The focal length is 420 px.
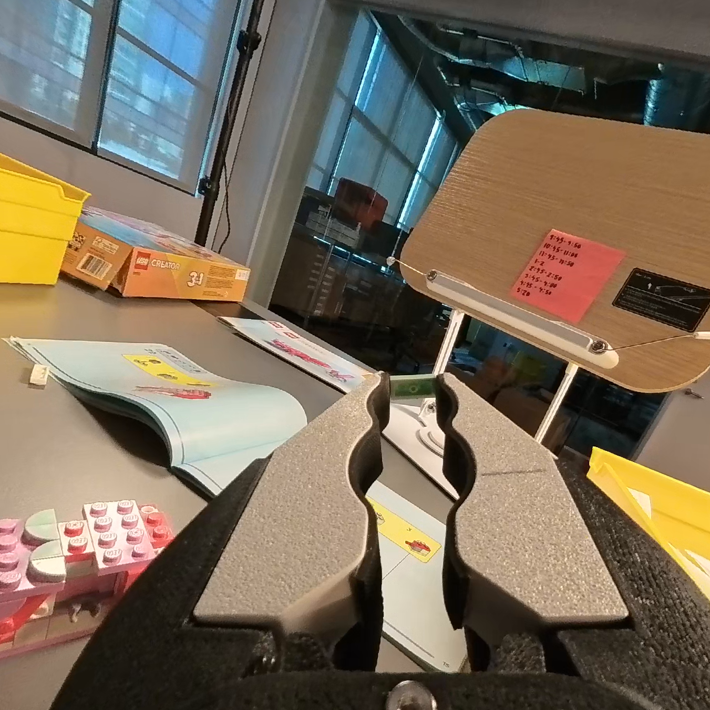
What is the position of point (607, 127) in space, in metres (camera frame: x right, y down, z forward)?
(0.256, -0.223, 0.428)

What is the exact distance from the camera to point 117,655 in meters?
0.059

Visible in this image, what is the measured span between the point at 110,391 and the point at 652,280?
427 mm

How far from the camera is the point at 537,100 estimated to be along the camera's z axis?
4.032 meters

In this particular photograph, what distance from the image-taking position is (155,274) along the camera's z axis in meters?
0.586

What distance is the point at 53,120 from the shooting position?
2.919 m

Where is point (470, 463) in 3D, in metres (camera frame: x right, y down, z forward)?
(0.026, 0.025, 0.089)

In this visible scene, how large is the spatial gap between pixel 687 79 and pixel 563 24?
3.943 ft

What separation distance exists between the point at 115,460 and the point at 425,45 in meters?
5.055

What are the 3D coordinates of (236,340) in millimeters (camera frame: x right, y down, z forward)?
(-142, -12, 568)

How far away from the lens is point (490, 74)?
4073 millimetres

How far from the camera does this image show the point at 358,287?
15.141 ft

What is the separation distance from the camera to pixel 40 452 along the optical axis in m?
0.242

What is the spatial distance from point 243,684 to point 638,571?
0.201ft

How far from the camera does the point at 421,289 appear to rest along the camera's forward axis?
0.489 m

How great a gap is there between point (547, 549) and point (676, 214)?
41.7cm

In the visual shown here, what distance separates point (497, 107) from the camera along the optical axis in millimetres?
4469
